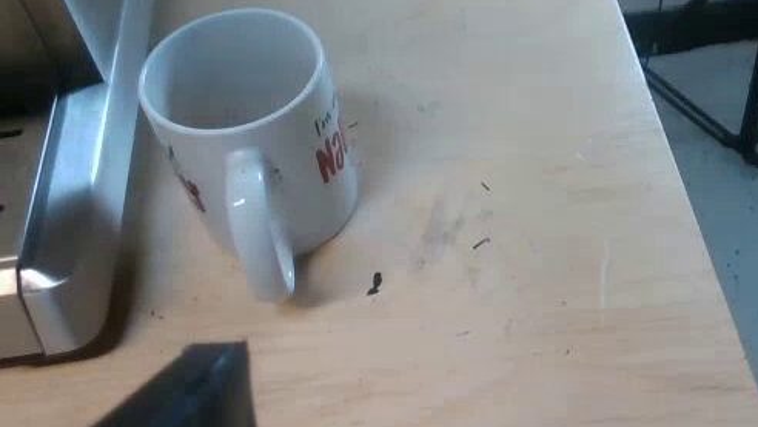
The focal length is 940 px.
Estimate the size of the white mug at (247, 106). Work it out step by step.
Real size: about 12.3 cm
Edge pixels: (204, 17), (316, 248)
Size in the image = sqrt((316 - 204)^2 + (248 - 17)^2) = 257 px
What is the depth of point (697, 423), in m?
0.405
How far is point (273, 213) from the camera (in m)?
0.406
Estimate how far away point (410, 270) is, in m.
0.463
